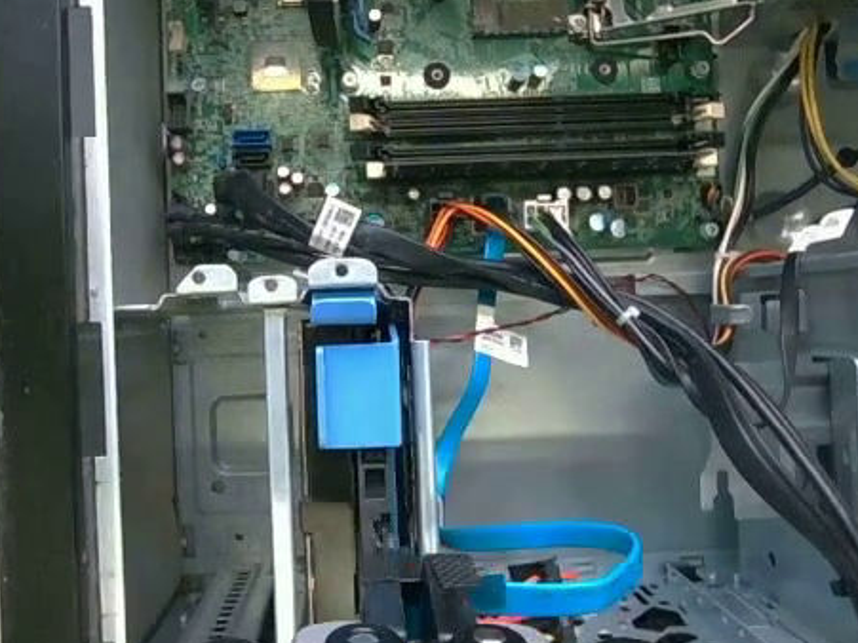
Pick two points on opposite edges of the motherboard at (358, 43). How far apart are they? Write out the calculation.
Real span: about 24.3 cm
Endpoints: (164, 43), (712, 43)
Span in the image = 712 - 164 = 548 px
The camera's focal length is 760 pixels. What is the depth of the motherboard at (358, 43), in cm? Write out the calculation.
Depth = focal length * real span / span in the image = 760 * 24.3 / 548 = 33.7 cm
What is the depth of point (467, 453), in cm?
35.3
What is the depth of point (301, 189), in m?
0.33
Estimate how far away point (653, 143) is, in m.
0.33
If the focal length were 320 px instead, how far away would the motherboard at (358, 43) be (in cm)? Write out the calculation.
Depth = focal length * real span / span in the image = 320 * 24.3 / 548 = 14.2 cm
